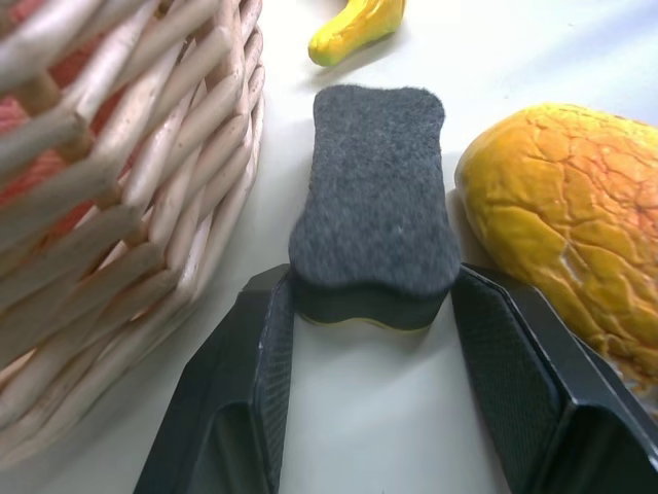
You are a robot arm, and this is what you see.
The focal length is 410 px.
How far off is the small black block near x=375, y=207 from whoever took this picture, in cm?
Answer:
9.2 centimeters
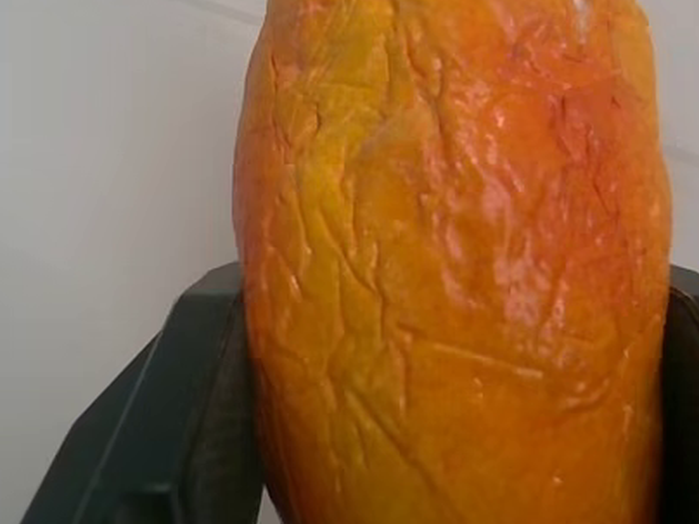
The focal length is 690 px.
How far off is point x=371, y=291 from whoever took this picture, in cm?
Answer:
6.2 centimeters
